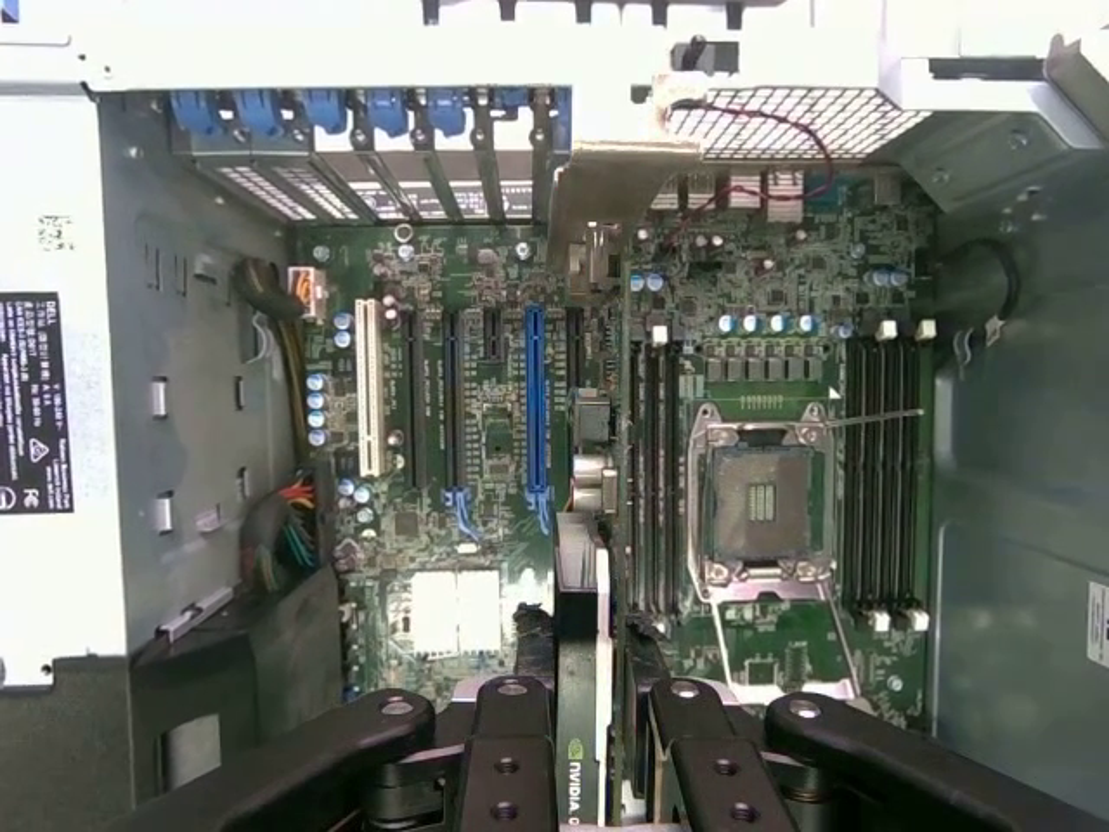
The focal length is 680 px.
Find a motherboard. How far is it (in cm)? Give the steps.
Location: (721, 403)
Edge pixels: (314, 448), (927, 448)
Apparent size = 927 - 314 = 613 px
True size ~ 31.6 cm
Depth = focal length * true size / apparent size = 680 * 31.6 / 613 = 35.1 cm
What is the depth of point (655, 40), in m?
0.192
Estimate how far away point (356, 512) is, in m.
0.345
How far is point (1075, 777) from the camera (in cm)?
26.0
